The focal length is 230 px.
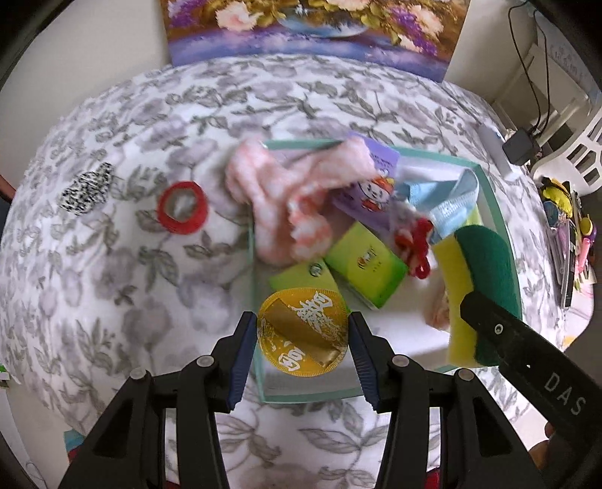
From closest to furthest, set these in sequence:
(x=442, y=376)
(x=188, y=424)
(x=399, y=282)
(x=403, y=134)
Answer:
(x=188, y=424) → (x=442, y=376) → (x=399, y=282) → (x=403, y=134)

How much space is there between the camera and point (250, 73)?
29.3cm

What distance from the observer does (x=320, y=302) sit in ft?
0.378

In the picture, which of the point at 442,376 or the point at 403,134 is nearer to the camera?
the point at 442,376

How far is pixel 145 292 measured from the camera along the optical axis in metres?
0.190

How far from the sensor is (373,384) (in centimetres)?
7.0

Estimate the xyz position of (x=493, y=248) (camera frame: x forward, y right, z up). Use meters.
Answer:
(0.114, 0.128, 0.006)

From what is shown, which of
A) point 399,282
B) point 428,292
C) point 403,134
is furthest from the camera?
point 403,134

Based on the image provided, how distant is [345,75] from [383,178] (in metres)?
0.258

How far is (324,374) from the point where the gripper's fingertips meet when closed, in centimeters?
8.4

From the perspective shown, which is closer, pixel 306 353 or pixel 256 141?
pixel 306 353

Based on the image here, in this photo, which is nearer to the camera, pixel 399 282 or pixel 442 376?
pixel 442 376

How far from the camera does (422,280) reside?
0.206m

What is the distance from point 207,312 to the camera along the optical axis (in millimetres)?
190

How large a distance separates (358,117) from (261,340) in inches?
11.70

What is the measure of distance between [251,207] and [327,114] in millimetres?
188

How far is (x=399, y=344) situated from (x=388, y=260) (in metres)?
0.080

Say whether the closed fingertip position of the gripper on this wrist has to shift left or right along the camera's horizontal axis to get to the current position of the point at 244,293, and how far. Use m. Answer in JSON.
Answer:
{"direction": "left", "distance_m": 0.048}

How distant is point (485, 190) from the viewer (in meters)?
0.226

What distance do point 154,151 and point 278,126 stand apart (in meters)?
0.169

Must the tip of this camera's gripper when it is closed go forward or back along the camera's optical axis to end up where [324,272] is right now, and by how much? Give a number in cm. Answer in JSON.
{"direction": "forward", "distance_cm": 4.8}

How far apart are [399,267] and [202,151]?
250mm

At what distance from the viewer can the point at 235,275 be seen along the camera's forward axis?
0.659 feet

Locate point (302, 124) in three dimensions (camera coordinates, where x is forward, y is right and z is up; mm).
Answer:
(256, 3, 168)

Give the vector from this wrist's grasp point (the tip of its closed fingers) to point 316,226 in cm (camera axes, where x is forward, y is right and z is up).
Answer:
(3.2, 1.2, 5.7)

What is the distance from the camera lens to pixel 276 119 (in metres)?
0.257

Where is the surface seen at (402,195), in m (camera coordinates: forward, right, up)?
(0.212, 0.104, 0.064)
